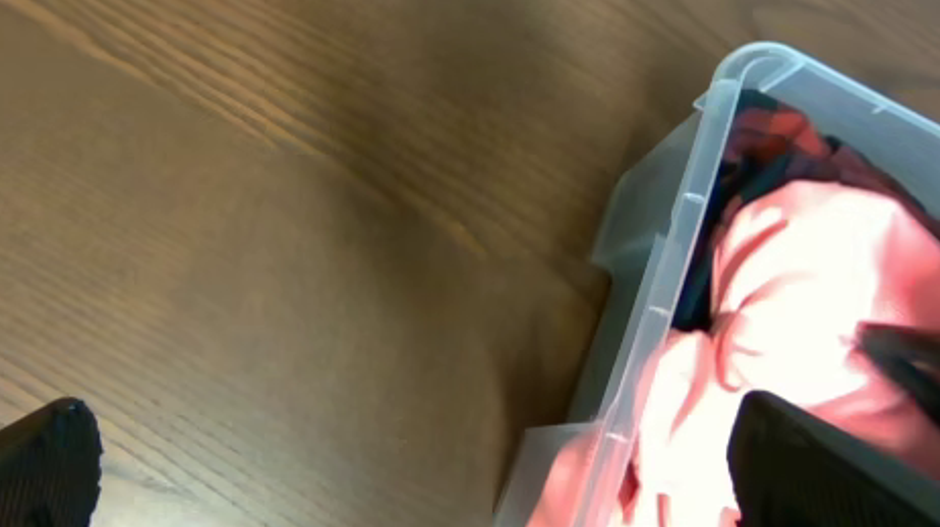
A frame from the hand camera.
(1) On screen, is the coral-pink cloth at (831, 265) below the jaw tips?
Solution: No.
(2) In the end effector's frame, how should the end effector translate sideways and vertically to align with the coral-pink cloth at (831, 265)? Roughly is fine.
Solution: 17 cm right, 7 cm down.
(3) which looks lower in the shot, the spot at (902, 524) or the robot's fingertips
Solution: The spot at (902, 524).
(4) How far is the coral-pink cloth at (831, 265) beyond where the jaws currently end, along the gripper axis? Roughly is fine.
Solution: 15 cm.
